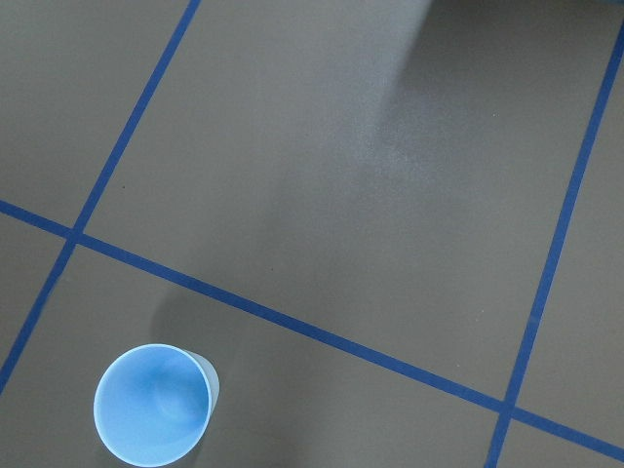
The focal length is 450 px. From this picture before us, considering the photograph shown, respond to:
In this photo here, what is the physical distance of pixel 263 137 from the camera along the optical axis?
1.359 ft

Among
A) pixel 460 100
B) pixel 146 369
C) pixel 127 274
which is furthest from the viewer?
pixel 460 100

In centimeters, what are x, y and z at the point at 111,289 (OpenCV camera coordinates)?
(-17.4, 4.9, 39.0)

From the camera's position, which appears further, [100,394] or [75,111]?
[75,111]

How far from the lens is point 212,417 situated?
0.373 m

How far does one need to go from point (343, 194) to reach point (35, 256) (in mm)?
277

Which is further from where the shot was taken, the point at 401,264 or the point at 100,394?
the point at 401,264

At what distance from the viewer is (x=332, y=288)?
0.393m

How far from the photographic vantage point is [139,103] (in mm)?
419

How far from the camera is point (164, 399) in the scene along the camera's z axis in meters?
0.373

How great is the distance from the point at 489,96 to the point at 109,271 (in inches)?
15.03

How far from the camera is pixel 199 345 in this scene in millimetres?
383

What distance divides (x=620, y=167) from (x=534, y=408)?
0.232 m

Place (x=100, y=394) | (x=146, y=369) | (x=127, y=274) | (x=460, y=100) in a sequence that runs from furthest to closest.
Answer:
(x=460, y=100) → (x=127, y=274) → (x=146, y=369) → (x=100, y=394)

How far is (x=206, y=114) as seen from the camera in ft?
1.370

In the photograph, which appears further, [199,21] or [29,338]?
[199,21]

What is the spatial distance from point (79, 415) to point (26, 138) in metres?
0.251

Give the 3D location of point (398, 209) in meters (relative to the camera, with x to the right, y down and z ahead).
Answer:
(0.077, -0.021, 0.404)

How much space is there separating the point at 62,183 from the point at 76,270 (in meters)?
0.081

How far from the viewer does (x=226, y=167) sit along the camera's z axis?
0.409m

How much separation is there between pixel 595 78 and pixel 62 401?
0.560 m

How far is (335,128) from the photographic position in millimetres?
416

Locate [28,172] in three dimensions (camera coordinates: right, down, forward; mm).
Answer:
(-257, -55, 407)
